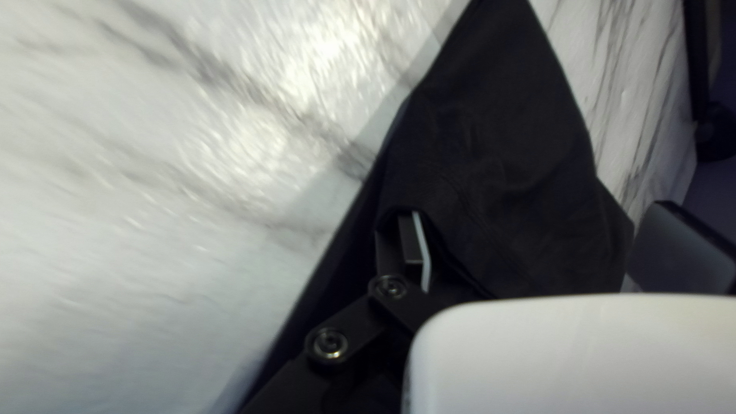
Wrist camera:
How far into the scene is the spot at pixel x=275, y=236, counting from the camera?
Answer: From the viewpoint of this photo, the spot at pixel x=275, y=236 is 5.7 in away.
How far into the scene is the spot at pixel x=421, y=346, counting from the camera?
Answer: From the viewpoint of this photo, the spot at pixel x=421, y=346 is 3.0 in away.
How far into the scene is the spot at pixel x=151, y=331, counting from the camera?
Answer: From the viewpoint of this photo, the spot at pixel x=151, y=331 is 4.8 in away.
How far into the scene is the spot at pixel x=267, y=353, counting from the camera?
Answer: From the viewpoint of this photo, the spot at pixel x=267, y=353 is 5.9 in away.
